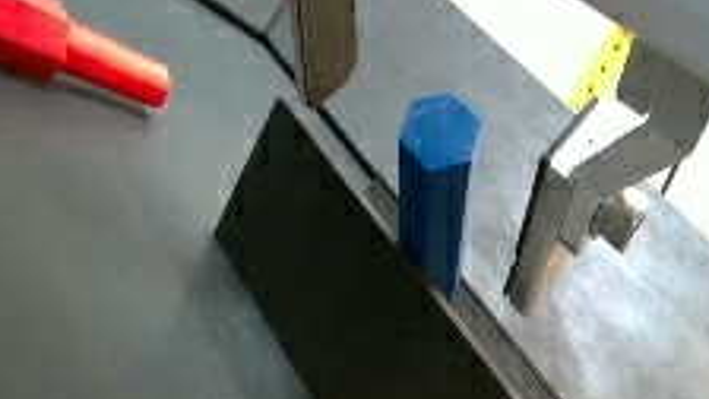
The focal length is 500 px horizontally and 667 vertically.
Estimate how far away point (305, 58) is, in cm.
15.0
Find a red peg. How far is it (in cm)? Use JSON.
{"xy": [77, 42], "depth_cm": 18.3}
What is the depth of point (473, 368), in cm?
14.0
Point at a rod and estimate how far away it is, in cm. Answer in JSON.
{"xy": [438, 185], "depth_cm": 13.2}
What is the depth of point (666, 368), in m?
0.362
